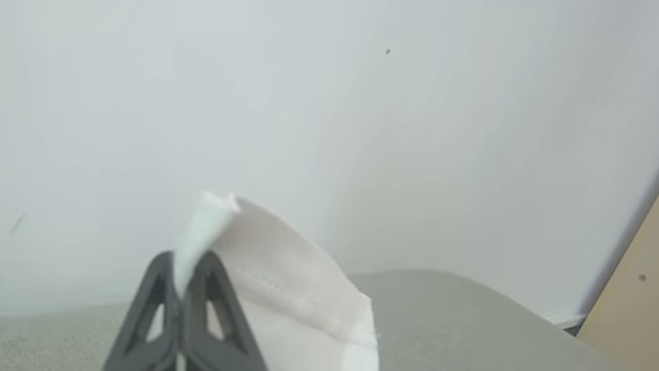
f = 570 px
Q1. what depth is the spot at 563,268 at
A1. 1.158 m

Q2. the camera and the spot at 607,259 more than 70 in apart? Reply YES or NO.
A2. NO

